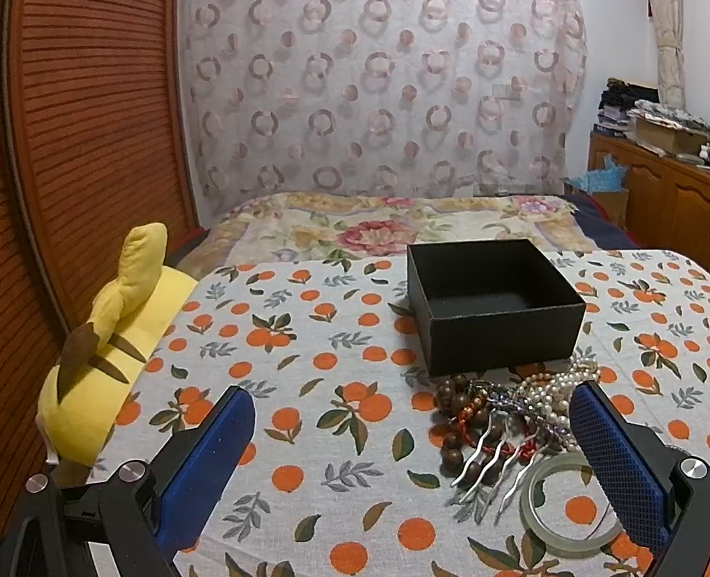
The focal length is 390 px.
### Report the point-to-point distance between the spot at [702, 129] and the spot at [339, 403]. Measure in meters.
About 2.031m.

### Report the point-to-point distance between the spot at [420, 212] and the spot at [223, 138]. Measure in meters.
About 1.352m.

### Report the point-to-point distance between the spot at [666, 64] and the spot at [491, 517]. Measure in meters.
About 2.409m.

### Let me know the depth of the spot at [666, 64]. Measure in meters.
About 1.371m.

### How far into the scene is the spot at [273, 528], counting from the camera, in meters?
0.198m, roughly.

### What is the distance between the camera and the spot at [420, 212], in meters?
1.403m from the camera.

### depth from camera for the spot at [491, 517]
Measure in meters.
Around 0.191m.

